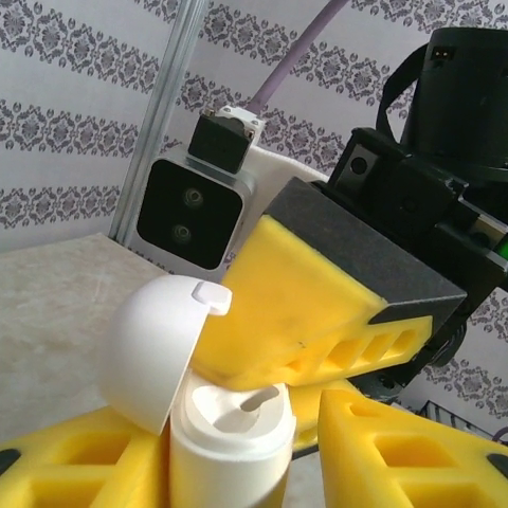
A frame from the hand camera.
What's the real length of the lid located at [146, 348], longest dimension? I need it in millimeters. roughly 27 millimeters
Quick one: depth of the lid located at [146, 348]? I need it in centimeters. roughly 6.8 centimeters
